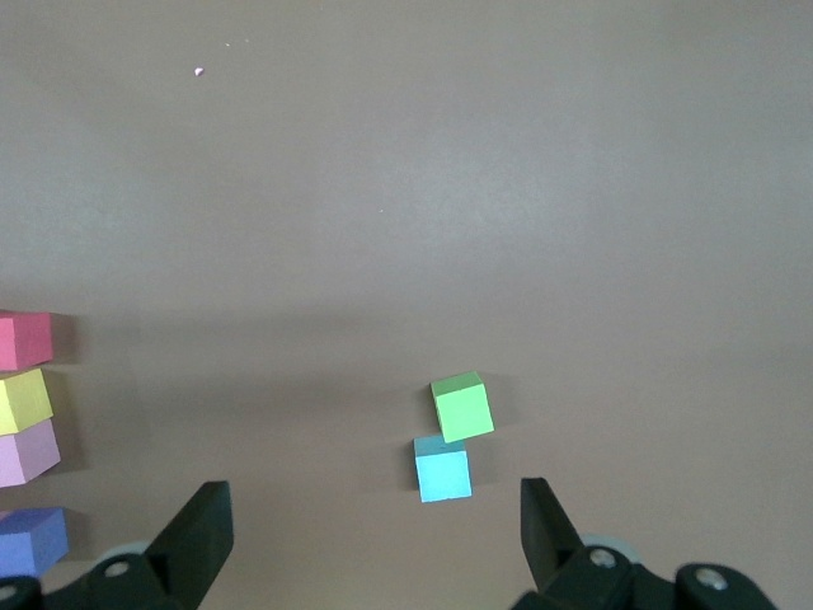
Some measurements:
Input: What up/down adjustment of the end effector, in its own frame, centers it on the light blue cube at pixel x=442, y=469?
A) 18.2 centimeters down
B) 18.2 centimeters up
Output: A)
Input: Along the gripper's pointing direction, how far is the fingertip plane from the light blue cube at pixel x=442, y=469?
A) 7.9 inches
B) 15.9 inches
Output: B)
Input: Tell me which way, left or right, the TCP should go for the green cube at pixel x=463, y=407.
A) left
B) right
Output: B)
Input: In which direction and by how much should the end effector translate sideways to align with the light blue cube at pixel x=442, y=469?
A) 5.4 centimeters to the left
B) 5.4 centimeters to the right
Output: B)
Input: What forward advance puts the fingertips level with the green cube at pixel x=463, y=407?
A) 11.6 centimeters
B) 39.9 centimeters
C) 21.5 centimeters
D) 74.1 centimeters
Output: B)
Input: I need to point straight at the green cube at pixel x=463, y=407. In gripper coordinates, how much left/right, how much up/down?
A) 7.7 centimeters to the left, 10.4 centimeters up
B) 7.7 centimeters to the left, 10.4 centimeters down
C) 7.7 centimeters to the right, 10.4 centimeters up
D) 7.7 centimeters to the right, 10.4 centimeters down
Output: D)
